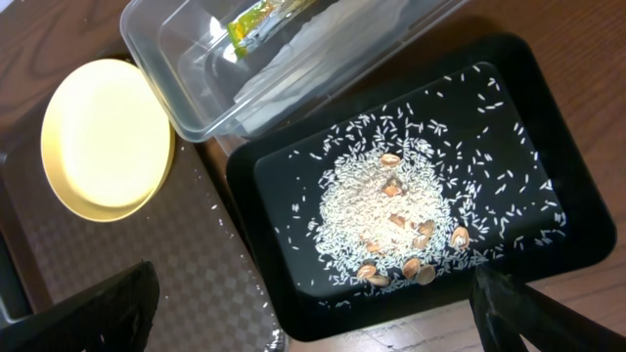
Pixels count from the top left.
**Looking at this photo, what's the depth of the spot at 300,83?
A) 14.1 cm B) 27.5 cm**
B

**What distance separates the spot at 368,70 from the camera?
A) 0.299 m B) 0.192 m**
A

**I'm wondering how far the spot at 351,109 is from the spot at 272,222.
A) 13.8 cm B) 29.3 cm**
A

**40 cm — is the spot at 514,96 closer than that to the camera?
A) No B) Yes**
B

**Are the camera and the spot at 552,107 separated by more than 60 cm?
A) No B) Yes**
A

